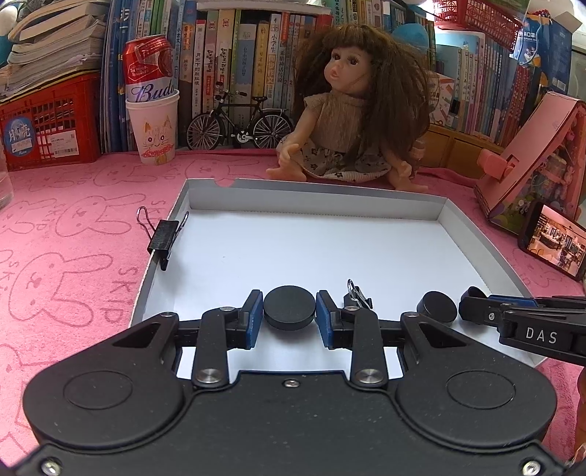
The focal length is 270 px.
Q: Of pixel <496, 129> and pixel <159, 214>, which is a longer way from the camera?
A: Pixel <496, 129>.
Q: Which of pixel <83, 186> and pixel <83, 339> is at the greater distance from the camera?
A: Pixel <83, 186>.
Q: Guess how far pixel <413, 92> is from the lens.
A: ~28.3 cm.
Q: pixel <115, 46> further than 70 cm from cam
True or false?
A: False.
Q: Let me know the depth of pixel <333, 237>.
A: ~25.6 cm.
